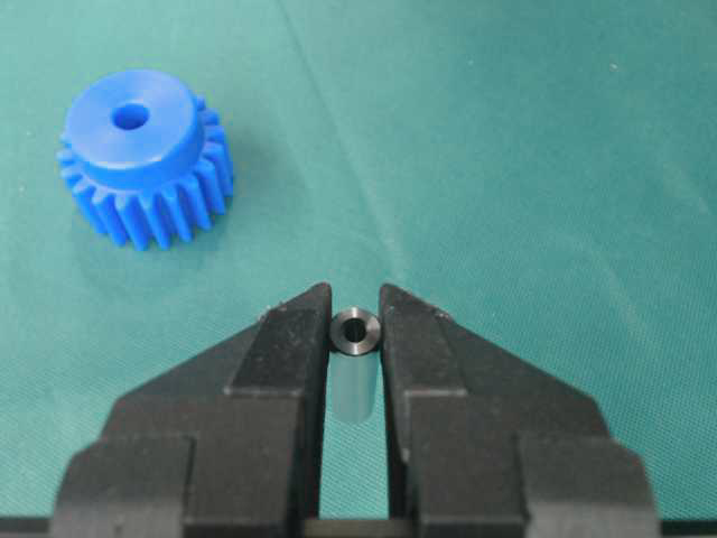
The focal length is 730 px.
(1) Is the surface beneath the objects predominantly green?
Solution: Yes, it is green.
(2) Depth to the gear at <141, 157>, please.
Solution: It's about 26.2 centimetres away.
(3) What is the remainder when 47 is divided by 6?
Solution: The remainder is five.
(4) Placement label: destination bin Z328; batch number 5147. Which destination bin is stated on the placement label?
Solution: The stated destination bin is Z328.
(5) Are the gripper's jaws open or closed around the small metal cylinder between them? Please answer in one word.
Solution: Closed
(6) how much behind the spot at <270, 499> is the shaft at <356, 332>
Solution: The gap is 6.5 centimetres.
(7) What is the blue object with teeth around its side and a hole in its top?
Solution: A plastic gear
